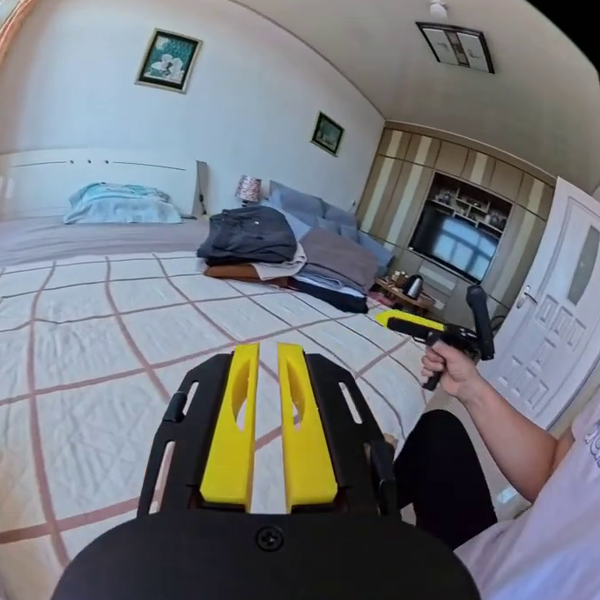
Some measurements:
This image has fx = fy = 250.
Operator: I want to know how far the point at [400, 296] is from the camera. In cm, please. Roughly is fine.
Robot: ~253 cm
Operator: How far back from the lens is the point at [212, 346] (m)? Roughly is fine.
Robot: ~0.47 m
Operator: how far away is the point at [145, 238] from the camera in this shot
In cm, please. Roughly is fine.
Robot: ~113 cm
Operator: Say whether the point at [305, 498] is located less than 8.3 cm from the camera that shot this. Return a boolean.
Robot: True
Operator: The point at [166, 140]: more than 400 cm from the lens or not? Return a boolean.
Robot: False
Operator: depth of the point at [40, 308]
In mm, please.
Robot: ~364 mm
